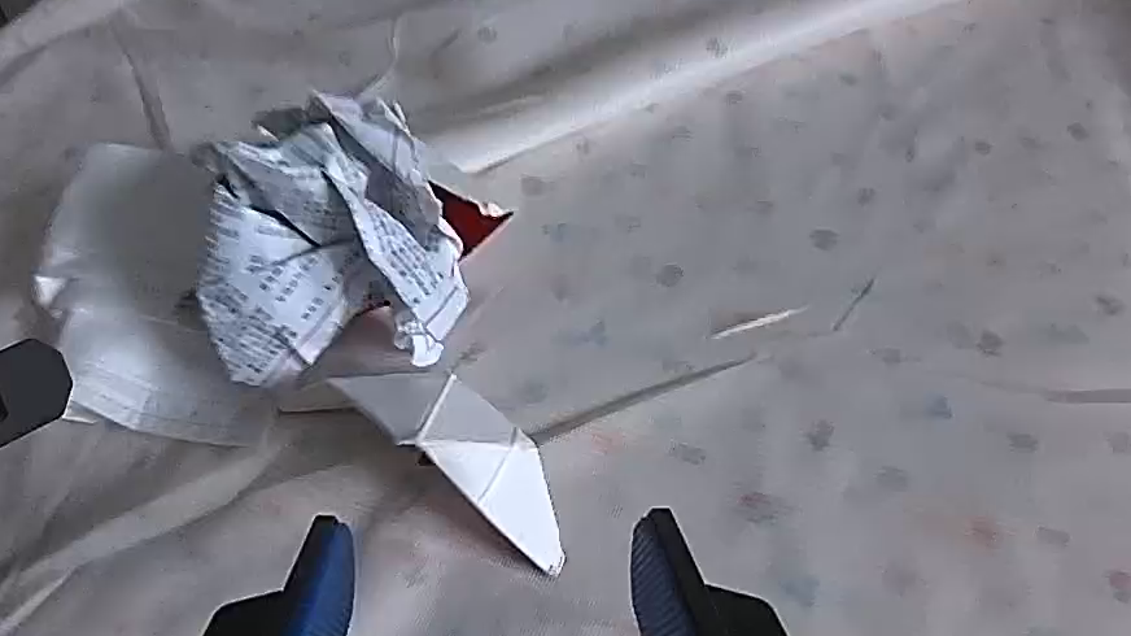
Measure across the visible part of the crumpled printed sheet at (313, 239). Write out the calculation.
True span ≈ 5.5 cm
Edge pixels: (205, 256), (446, 219)
Span in pixels = sqrt((446 - 205)^2 + (256 - 219)^2) = 244 px
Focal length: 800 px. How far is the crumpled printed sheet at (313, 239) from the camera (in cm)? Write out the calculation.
Depth = focal length * true span / span in pixels = 800 * 5.5 / 244 = 18.0 cm
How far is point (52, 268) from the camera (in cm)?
21.7
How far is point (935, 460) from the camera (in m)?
0.16
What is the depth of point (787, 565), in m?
0.15
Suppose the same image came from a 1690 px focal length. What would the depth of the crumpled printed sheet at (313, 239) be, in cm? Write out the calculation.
Depth = focal length * true span / span in pixels = 1690 * 5.5 / 244 = 38.1 cm
